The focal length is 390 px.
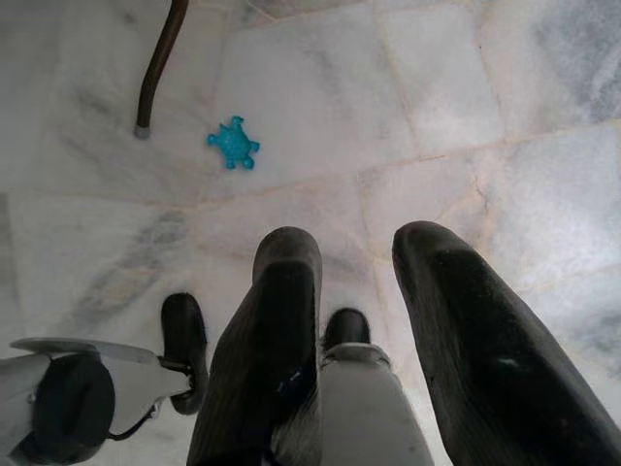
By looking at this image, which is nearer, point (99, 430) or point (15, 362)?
point (15, 362)

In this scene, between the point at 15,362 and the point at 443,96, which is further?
the point at 443,96

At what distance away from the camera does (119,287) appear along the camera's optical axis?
655mm

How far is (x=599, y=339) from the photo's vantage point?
59.8 centimetres

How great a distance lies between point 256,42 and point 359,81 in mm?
185

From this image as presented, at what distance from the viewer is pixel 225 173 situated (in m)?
0.64

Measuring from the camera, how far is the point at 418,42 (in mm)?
634

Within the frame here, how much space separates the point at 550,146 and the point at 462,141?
13.9cm

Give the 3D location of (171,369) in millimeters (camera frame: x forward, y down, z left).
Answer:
(501, 179, 180)

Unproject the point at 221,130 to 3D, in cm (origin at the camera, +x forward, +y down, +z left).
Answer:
(63.5, -16.2, 14.6)

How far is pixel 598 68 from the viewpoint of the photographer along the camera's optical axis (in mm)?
616

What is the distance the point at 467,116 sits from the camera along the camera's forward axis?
0.62m

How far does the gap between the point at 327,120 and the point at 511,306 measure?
60.4 cm

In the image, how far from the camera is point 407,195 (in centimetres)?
62.3

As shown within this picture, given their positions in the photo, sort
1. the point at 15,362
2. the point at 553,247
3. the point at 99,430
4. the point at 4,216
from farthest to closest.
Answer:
the point at 4,216 > the point at 553,247 > the point at 99,430 > the point at 15,362

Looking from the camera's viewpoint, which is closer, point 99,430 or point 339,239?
point 99,430

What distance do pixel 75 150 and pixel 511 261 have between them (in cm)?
74.9

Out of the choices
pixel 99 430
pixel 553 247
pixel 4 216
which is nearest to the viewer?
pixel 99 430

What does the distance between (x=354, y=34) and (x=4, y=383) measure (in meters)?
0.63

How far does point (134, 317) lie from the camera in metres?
0.65

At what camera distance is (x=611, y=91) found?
614 mm

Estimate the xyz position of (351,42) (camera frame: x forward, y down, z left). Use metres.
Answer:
(0.641, -0.309, -0.067)

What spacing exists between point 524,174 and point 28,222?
834 millimetres
